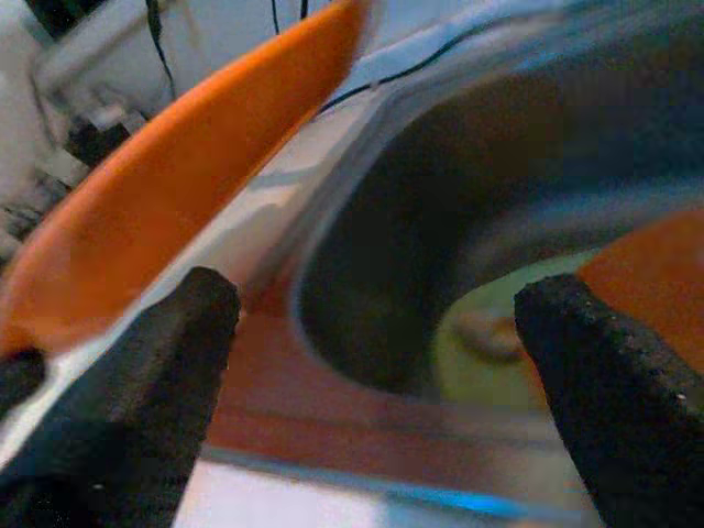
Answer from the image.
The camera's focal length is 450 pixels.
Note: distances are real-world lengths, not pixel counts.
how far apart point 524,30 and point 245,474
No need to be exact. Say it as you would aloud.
eighteen inches
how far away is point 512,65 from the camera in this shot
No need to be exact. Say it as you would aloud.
fifteen inches
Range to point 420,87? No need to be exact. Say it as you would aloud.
eighteen inches
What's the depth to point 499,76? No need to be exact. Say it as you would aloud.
sixteen inches
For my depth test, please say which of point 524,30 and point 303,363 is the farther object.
point 524,30
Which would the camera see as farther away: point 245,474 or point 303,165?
point 303,165
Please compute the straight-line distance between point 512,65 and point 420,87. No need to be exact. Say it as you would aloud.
four inches
